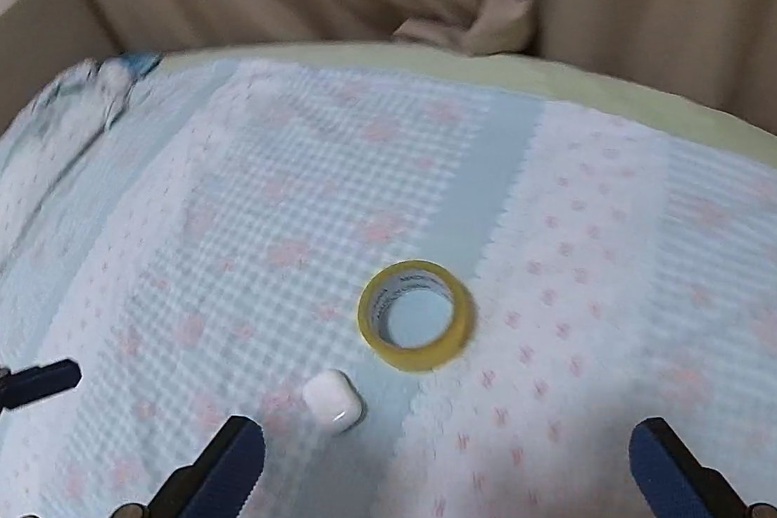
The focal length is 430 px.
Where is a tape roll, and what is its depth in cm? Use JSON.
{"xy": [402, 277], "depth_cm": 40.0}
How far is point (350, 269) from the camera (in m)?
0.43
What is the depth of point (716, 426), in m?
0.32
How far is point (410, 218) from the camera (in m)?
0.46
